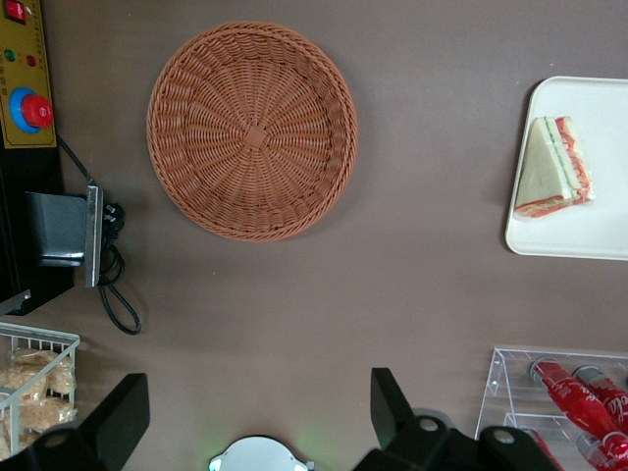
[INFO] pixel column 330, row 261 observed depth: 62.6 centimeters
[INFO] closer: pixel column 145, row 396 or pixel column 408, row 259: pixel column 145, row 396
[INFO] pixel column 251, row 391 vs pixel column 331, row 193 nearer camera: pixel column 331, row 193
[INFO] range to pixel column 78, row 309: 66.0 centimeters
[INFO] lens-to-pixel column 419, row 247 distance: 61.7 centimeters
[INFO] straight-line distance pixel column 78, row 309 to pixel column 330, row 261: 44.6 centimeters
